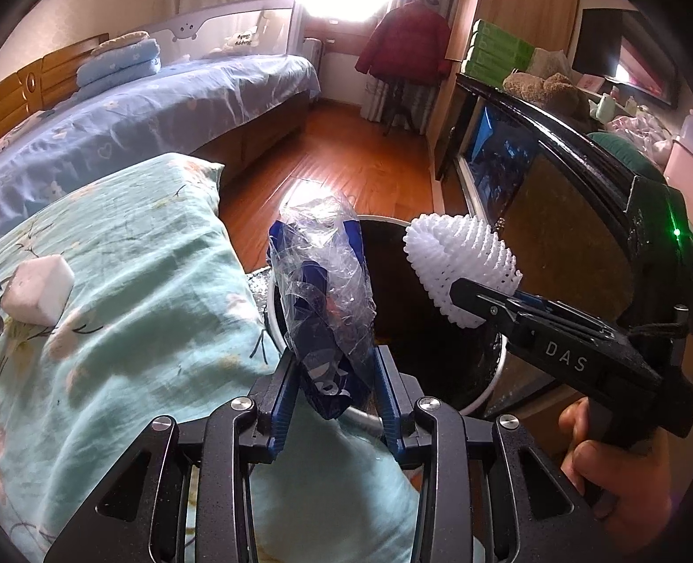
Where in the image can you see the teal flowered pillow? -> (x=126, y=304)
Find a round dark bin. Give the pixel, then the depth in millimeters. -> (x=492, y=375), 177 mm
